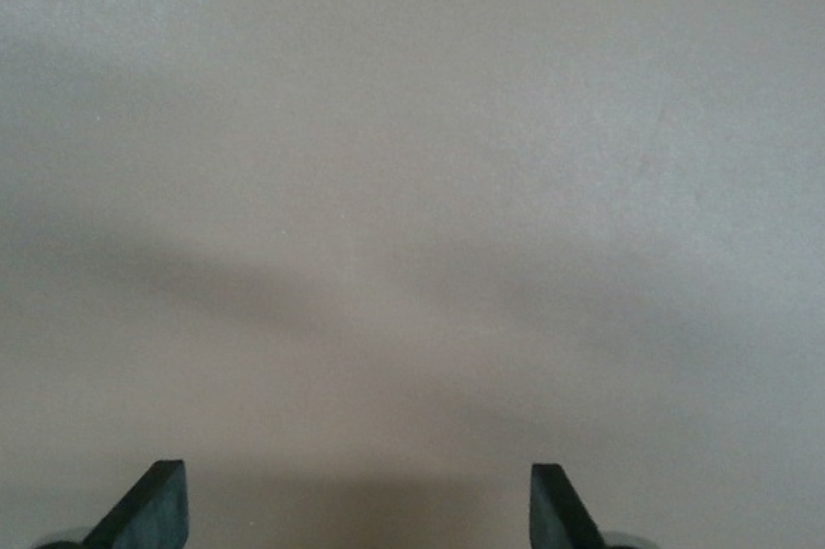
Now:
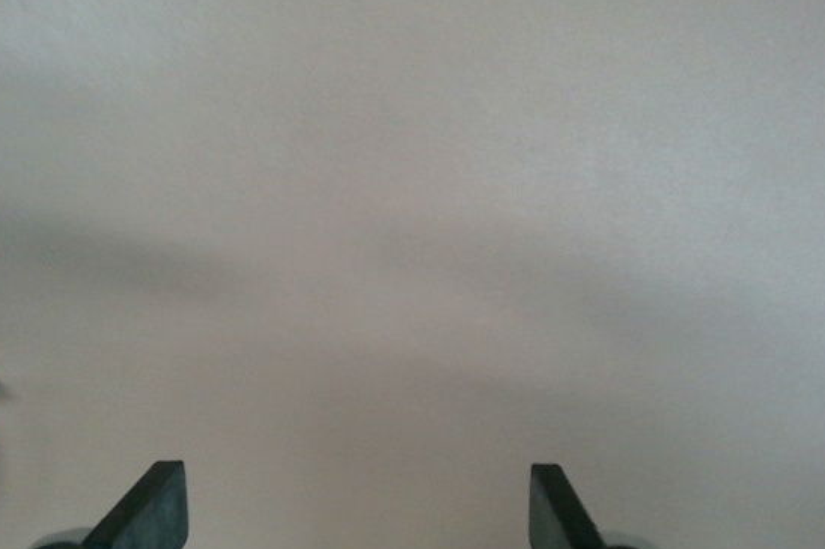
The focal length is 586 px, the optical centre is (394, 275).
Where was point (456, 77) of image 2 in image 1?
out of view
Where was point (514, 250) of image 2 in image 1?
[358, 173]
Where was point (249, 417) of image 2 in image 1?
[22, 370]
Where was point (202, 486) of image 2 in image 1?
out of view
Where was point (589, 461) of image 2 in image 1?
[464, 454]
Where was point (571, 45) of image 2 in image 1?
out of view
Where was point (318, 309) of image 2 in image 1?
[104, 235]
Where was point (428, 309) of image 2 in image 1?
[247, 244]
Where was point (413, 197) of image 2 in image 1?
[222, 96]
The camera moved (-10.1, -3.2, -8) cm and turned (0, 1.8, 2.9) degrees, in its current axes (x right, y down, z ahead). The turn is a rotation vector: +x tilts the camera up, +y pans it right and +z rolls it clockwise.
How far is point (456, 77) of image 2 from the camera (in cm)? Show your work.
Match in image 1: out of view, so can't triangulate
Estimated depth ≈ 32.6 cm
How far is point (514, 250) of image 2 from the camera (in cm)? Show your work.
Match in image 1: (358, 173)
Lens distortion: small
Corrected for the turn = (358, 173) rotated by (0, -1.8, -2.9) degrees = (334, 175)
Disparity in x = 334 - 514 = -180 px
Pixels from centre = 334 - 394 = -60 px
Depth = (focal length · move right - pixels from centre · move ahead) / disparity = (586 · (-10.1) - (-60) · (-8)) / (-180) = (-5918.6 - 480) / (-180) = -6398.6 / (-180) = 35.5 cm
